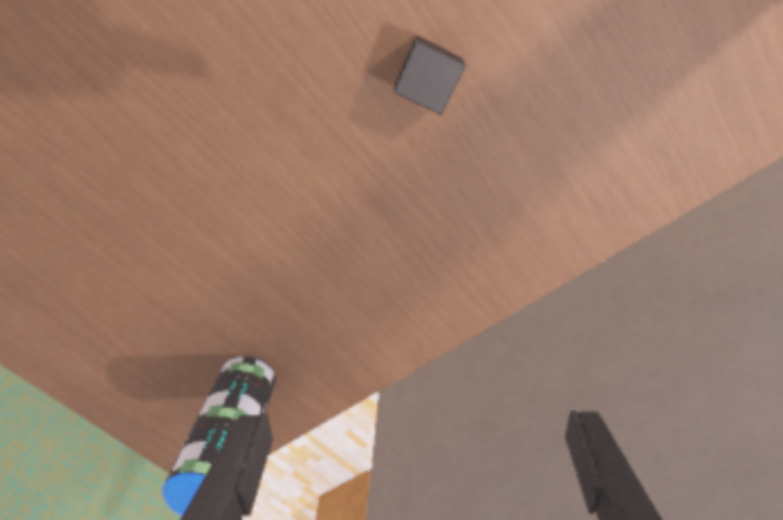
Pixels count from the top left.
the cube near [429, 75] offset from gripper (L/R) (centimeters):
right 0.9
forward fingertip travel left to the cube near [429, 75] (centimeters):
23.1
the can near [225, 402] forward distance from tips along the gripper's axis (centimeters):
20.0
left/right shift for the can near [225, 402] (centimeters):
left 16.4
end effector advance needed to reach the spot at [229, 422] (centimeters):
18.1
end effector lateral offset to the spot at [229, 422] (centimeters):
left 15.4
